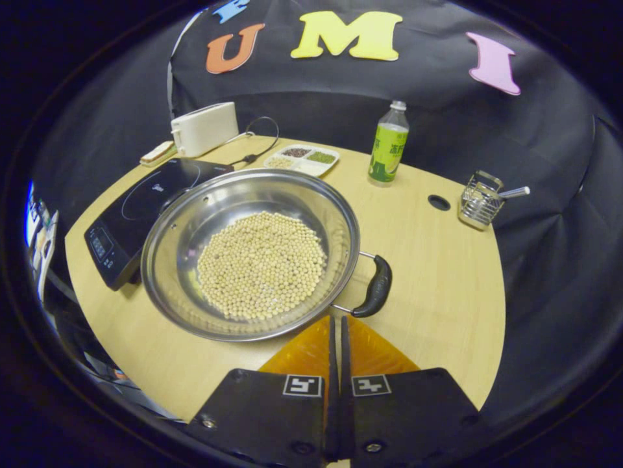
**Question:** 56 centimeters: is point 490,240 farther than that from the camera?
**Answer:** No

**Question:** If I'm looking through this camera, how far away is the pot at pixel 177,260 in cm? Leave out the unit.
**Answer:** 24.4

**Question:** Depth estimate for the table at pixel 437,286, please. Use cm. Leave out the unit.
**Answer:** 24.4

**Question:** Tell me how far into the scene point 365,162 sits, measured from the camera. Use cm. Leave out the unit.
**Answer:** 52.3

